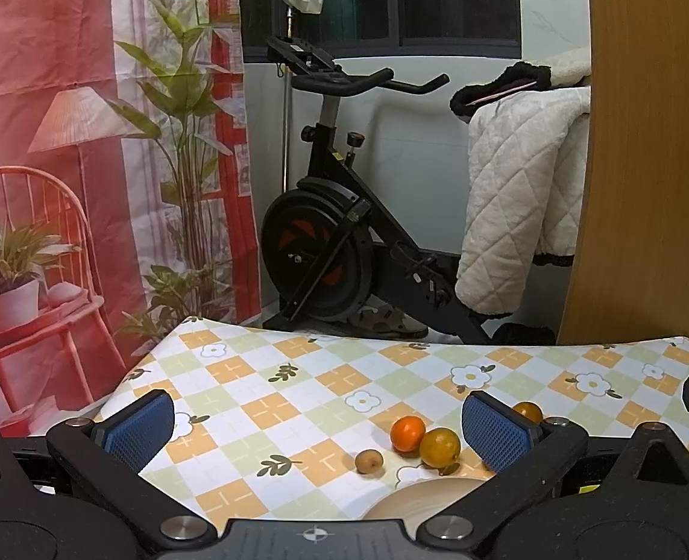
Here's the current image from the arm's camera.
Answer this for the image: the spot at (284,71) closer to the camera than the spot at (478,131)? no
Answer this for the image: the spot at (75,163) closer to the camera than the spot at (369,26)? yes
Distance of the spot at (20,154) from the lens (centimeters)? 69.1 centimeters
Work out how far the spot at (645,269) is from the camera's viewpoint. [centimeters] 67.5 centimeters
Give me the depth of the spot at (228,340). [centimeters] 68.3 centimeters
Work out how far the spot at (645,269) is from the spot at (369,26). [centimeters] 138.9 centimeters
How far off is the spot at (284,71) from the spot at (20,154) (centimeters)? 114.9 centimeters
